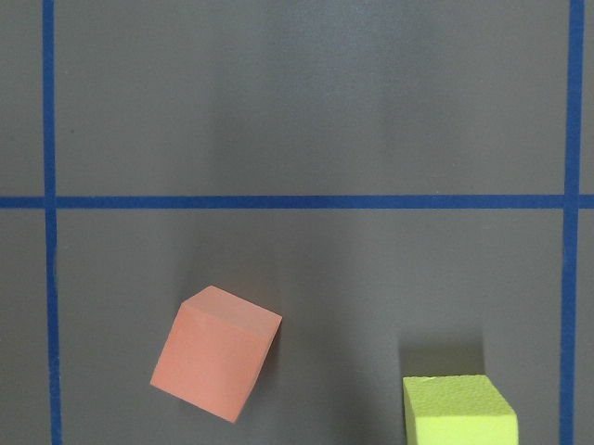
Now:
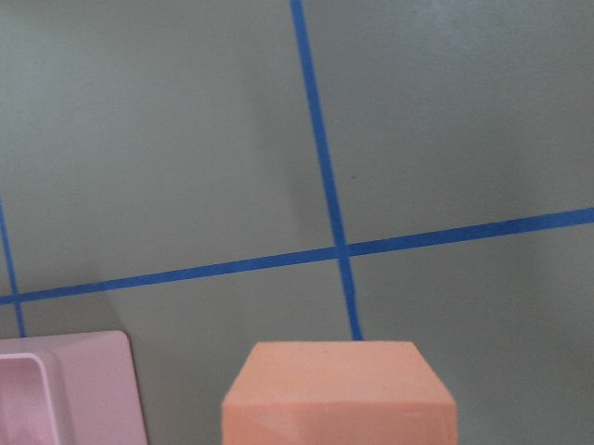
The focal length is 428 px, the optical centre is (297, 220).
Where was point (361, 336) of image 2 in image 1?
[55, 288]
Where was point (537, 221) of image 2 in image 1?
[220, 203]
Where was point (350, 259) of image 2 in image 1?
[56, 211]
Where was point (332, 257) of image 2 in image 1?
[41, 206]
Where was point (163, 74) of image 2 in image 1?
out of view
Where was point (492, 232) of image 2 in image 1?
[183, 206]
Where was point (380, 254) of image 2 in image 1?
[84, 210]
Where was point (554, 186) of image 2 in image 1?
[237, 175]
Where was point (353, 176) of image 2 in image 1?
[72, 130]
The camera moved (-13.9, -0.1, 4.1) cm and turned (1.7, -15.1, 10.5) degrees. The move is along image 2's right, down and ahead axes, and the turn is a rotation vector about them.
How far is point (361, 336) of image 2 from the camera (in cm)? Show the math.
Same point in image 1: (55, 288)
Lens distortion: small
With the camera's turn undone = (55, 288) rotated by (-1.7, 15.1, -10.5) degrees = (201, 323)
Shift in x = 201 - 361 = -160 px
Pixels from centre = 201 - 297 = -96 px
Depth = (focal length × move right - pixels from centre × move ahead) / shift = (428 × (-13.9) - (-96) × 4.1) / (-160) = (-5949.2 - (-393.6)) / (-160) = -5555.6 / (-160) = 34.7 cm
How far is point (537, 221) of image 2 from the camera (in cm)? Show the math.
Same point in image 1: (220, 203)
Lens distortion: small
With the camera's turn undone = (220, 203) rotated by (-1.7, 15.1, -10.5) degrees = (332, 220)
Shift in x = 332 - 537 = -205 px
Pixels from centre = 332 - 297 = 35 px
Depth = (focal length × move right - pixels from centre × move ahead) / shift = (428 × (-13.9) - 35 × 4.1) / (-205) = (-5949.2 - 143.5) / (-205) = -6092.7 / (-205) = 29.7 cm
